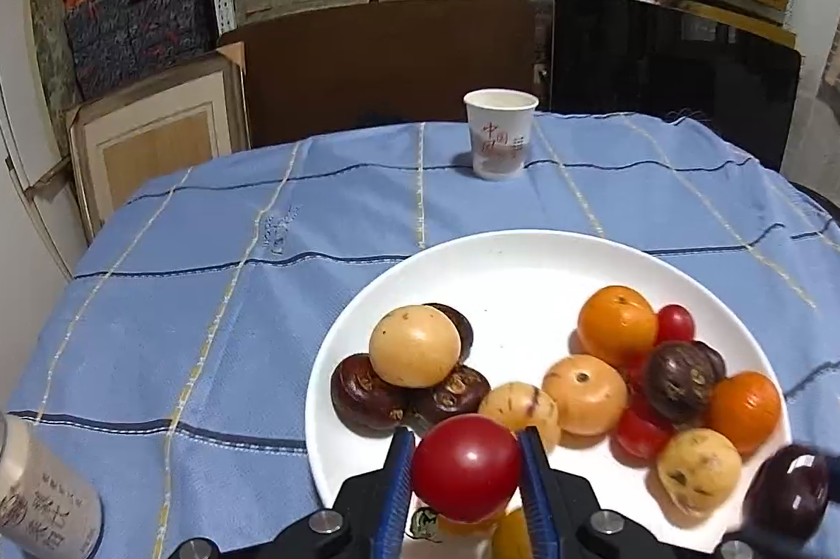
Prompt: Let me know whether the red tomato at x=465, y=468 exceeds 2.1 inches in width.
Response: no

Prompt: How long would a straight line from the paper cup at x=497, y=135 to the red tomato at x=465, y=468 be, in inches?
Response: approximately 14.2 inches

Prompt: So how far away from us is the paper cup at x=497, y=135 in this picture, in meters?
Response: approximately 0.384 meters

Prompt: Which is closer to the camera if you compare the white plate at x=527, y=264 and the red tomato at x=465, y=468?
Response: the red tomato

